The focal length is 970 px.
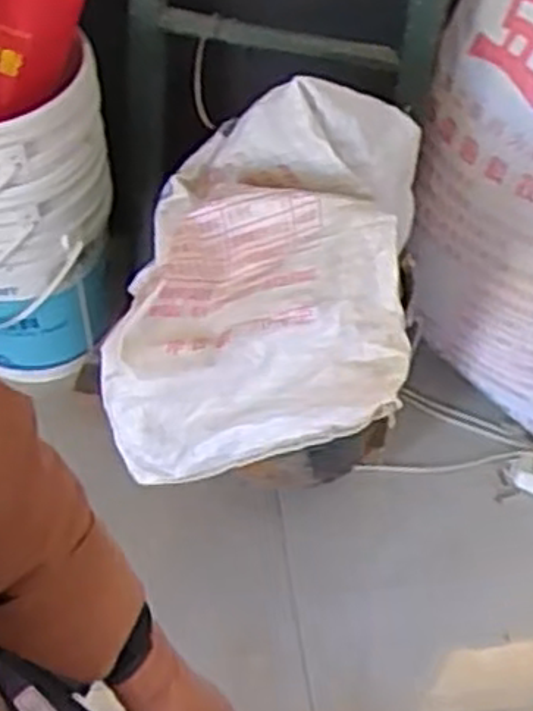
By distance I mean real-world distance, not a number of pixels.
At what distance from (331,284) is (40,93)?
1.657ft

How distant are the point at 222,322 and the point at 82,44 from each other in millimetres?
519

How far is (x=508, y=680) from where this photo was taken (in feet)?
4.604

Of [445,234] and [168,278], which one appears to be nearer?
[168,278]

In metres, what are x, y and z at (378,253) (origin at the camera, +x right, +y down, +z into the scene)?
(0.123, -0.113, 1.072)

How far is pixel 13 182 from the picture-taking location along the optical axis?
4.311ft

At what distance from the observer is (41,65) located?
4.137ft

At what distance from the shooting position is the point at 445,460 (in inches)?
62.55

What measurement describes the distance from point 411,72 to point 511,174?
19.8cm

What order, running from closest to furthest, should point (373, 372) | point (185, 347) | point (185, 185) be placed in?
point (373, 372)
point (185, 347)
point (185, 185)

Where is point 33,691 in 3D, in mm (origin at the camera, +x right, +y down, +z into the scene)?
(-129, 183, 547)

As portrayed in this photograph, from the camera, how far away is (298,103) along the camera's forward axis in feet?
3.906

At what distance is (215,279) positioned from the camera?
3.794 feet

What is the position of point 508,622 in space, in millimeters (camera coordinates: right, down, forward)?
(342, 374, 1455)

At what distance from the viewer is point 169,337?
113.2 cm

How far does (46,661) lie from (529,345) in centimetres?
104.4

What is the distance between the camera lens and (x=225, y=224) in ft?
3.864

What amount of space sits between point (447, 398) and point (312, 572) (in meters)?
0.354

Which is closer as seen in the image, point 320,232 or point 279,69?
point 320,232

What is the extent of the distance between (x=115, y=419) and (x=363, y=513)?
0.565m

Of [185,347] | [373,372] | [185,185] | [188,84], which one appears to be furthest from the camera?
[188,84]

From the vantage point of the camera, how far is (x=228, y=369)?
109.0 cm
